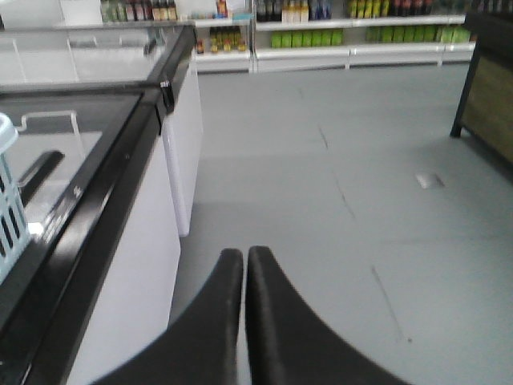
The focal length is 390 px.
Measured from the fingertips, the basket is 39.1 cm away.
